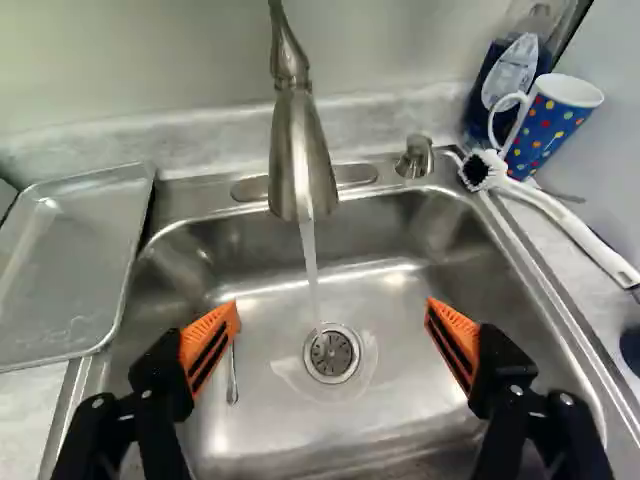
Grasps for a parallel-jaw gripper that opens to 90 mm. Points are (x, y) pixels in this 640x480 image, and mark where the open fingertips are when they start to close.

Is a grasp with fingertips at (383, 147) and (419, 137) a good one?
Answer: No

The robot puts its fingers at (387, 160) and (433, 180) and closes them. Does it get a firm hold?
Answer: No

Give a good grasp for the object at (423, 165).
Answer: [[395, 163], [438, 154]]

